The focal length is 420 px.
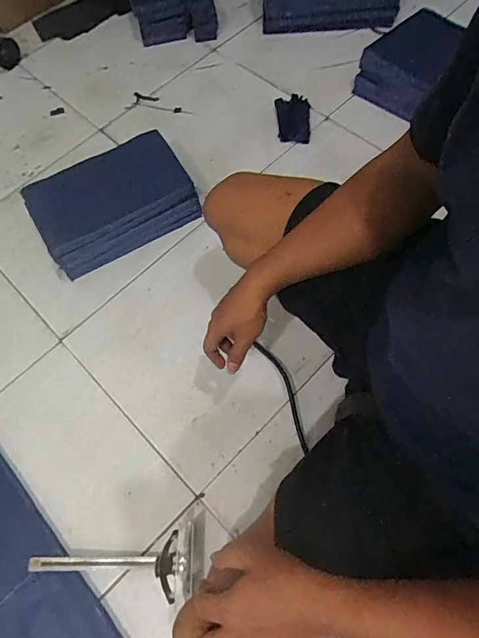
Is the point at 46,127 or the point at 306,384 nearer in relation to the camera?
the point at 306,384

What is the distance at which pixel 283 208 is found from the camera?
58.2 cm

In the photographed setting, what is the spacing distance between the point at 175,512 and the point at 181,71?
1.10 metres

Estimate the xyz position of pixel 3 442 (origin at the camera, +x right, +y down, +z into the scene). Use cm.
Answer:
(-42.1, 22.1, 75.4)

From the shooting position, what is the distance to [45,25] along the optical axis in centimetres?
125.6

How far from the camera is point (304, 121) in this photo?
3.314 ft

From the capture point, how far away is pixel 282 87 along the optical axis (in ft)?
3.56

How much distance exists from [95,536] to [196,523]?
0.17 meters

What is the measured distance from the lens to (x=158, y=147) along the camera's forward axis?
2.858 ft

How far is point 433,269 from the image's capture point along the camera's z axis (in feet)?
1.50

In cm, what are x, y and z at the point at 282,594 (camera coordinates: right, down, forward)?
(3.8, 24.5, 37.4)

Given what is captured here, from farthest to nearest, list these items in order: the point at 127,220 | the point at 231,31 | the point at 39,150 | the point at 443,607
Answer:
the point at 231,31 → the point at 39,150 → the point at 127,220 → the point at 443,607

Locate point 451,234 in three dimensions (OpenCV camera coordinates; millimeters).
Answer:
(223, -89, 444)

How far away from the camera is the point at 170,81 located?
1136mm

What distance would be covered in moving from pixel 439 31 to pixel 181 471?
1.06m

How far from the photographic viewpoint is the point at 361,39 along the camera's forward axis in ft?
3.74

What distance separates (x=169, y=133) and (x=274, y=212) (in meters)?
0.59

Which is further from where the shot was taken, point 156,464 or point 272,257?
point 156,464

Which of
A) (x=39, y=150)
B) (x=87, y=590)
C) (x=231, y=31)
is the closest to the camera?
(x=87, y=590)

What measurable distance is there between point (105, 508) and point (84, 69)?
3.618 feet

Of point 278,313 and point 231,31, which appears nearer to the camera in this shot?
point 278,313

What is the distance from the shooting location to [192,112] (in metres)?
1.07

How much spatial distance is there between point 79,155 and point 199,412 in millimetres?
716
